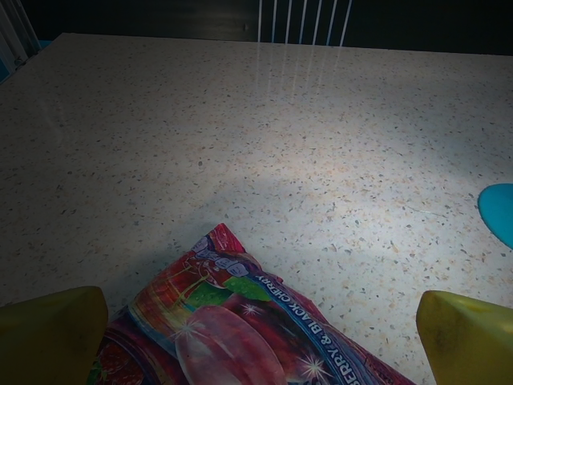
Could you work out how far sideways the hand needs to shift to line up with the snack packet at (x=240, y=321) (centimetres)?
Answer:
left 0.8 cm
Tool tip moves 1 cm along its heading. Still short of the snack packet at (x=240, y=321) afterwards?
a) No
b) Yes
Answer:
b)
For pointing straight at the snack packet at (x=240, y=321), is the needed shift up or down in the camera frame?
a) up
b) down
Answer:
b)
